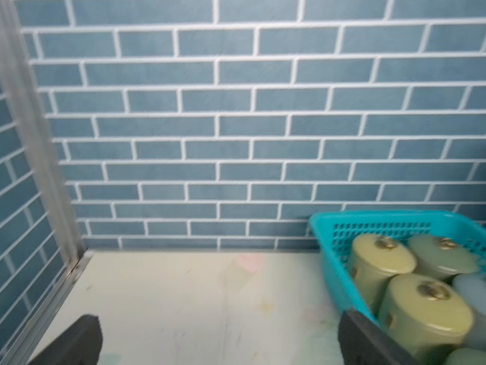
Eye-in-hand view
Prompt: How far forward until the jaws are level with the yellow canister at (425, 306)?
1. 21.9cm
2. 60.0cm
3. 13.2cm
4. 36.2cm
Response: 3

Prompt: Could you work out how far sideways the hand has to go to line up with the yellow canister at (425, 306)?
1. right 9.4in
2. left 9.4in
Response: 1

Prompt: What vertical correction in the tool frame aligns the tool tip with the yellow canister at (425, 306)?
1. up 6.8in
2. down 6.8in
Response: 2

